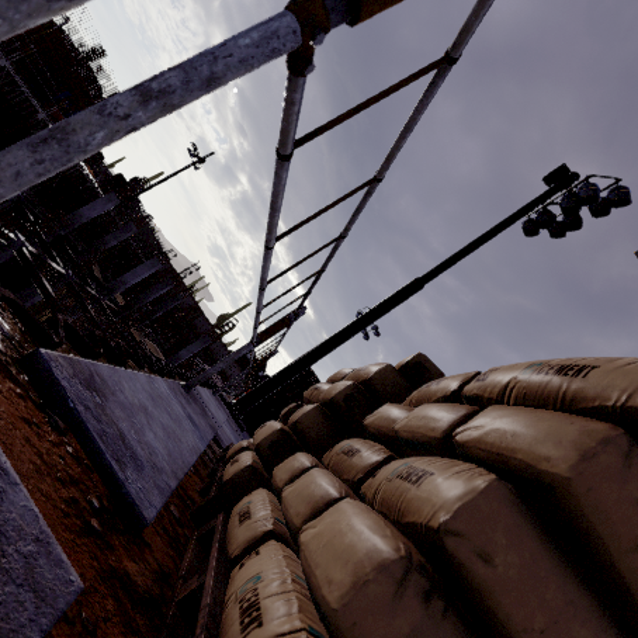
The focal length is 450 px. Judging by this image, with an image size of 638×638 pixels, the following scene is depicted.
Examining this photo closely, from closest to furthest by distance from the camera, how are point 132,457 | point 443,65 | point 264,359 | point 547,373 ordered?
1. point 547,373
2. point 443,65
3. point 132,457
4. point 264,359

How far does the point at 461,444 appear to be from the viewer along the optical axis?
100 cm

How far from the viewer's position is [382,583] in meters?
0.67

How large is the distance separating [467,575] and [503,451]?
0.25 metres

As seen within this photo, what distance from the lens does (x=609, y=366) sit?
3.03ft

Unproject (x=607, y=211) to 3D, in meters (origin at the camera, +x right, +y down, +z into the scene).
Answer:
(7.64, -2.86, 12.39)

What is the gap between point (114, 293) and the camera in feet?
87.4

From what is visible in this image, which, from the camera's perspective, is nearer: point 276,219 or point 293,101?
point 293,101

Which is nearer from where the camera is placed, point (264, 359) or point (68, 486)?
point (68, 486)

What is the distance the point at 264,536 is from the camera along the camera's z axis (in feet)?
4.12

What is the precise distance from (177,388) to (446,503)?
11.0 ft

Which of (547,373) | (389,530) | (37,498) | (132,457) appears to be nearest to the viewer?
(389,530)

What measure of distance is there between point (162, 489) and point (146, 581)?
0.45 meters

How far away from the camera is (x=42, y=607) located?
2.07 ft

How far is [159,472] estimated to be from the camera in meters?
1.67

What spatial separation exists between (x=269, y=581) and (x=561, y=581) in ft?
1.74

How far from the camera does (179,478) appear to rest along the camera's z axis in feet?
6.23

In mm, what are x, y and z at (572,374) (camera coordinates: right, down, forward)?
(525, 116, 967)

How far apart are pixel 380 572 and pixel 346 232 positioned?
5.82 ft

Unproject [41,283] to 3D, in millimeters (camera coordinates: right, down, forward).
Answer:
(-10670, -1360, 16671)

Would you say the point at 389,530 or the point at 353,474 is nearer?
the point at 389,530

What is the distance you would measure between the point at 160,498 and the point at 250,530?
385mm

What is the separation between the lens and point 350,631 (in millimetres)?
651
